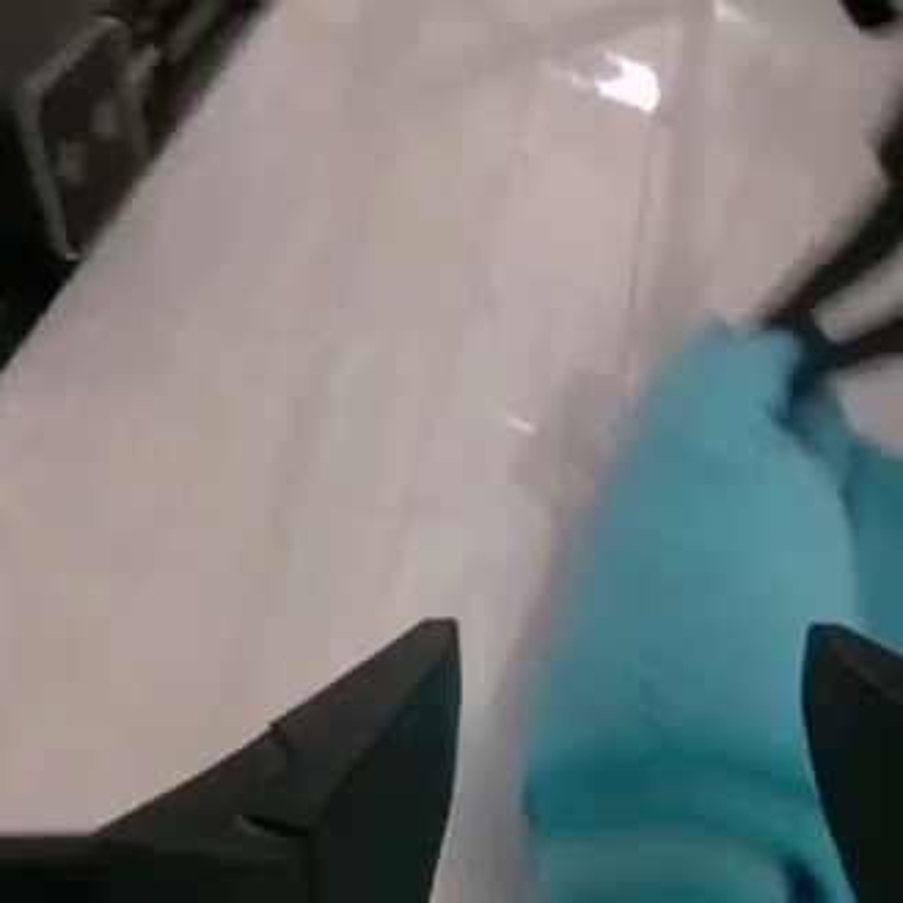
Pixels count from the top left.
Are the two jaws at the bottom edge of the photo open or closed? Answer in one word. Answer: Open
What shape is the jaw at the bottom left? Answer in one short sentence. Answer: It is an angular wedge that rises toward its tip.
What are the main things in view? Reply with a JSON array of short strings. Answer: ["teal cloth", "pale shiny surface", "black gripper jaws at the bottom edge", "dark pronged object at the right", "dark object with a light rim at the top left"]
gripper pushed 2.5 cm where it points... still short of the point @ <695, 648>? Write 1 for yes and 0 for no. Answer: 1
